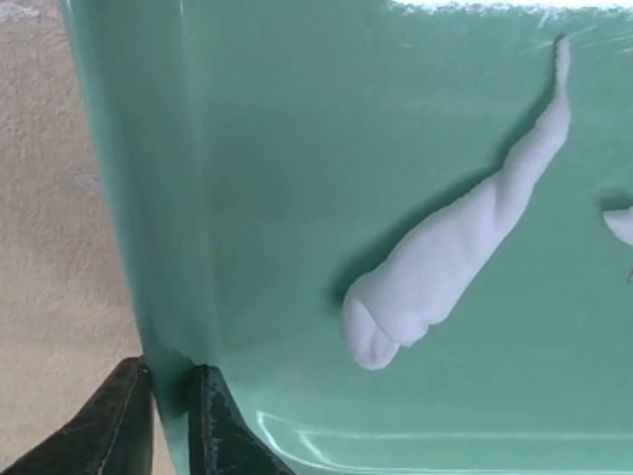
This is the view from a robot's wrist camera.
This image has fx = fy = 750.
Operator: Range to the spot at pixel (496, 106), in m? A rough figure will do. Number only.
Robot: 0.12
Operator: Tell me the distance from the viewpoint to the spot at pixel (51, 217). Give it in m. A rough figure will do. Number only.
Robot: 0.14
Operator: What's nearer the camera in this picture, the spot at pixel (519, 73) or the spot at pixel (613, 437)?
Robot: spot at pixel (519, 73)
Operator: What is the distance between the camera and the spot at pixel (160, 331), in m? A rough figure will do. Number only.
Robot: 0.15
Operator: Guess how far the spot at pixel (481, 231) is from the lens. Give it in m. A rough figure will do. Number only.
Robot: 0.14
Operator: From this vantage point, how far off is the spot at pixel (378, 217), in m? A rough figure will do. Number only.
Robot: 0.13
